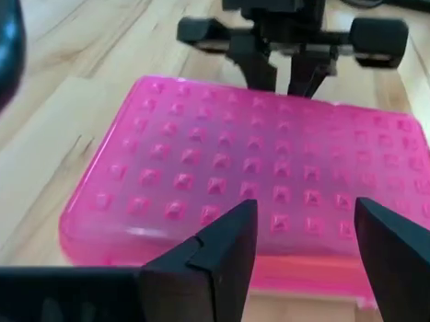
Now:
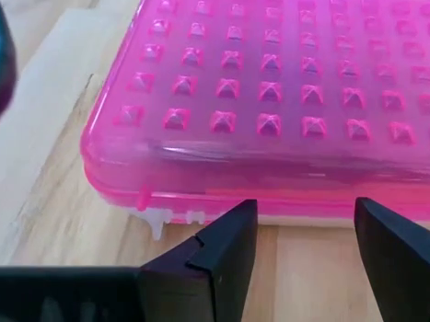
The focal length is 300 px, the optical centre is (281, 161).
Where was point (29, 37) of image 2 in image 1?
[32, 97]
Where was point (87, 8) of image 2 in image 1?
[85, 78]
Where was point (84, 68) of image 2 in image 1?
[75, 130]
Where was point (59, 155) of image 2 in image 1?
[39, 207]
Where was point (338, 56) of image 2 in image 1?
[277, 154]
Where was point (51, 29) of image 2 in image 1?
[52, 92]
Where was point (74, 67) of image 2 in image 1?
[66, 128]
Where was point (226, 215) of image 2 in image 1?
on the gripper
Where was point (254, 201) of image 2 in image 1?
on the gripper
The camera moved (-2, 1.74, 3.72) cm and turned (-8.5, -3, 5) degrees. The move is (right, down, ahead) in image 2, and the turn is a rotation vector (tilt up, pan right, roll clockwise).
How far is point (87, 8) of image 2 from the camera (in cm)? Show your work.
Match in image 1: (85, 78)
Lens distortion: small
With the camera's turn undone = (85, 78) rotated by (8.5, 3, -5) degrees = (89, 49)
Disparity in y = 49 - 8 = 41 px
Pixels from centre = 49 - 161 = -112 px
Depth = (focal length * move down - pixels from centre * move ahead) / disparity = (300 * 1.74 - (-112) * 3.72) / 41 = (522 - (-416.64)) / 41 = 938.64 / 41 = 22.9 cm
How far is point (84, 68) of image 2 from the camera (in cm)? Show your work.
Match in image 1: (75, 130)
Lens distortion: small
With the camera's turn undone = (75, 130) rotated by (8.5, 3, -5) degrees = (89, 103)
Disparity in y = 103 - 68 = 35 px
Pixels from centre = 103 - 161 = -58 px
Depth = (focal length * move down - pixels from centre * move ahead) / disparity = (300 * 1.74 - (-58) * 3.72) / 35 = (522 - (-215.76)) / 35 = 737.76 / 35 = 21.1 cm
